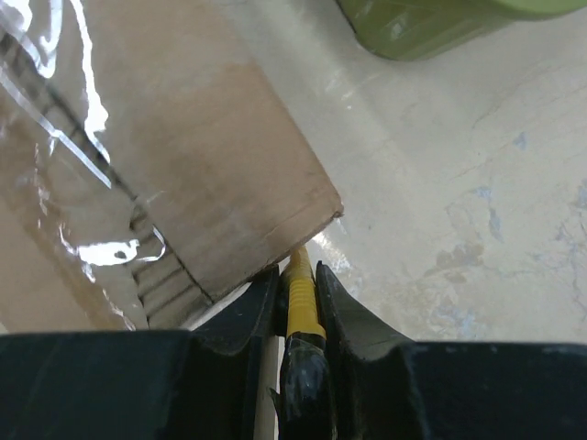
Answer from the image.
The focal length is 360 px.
Out of the point at column 437, row 14 and the point at column 106, row 150, which one is the farther away?
=> the point at column 437, row 14
How far would I have to move to get from the point at column 249, row 174 to the point at column 570, row 287 in a straight line in centimeters?
=> approx. 47.1 cm
Does the point at column 528, row 231 fall at a range of less than 20 cm from the camera? (Y/N)
=> N
Seen from the camera, which is farther off, the point at column 249, row 174 or the point at column 479, row 259?
=> the point at column 479, row 259
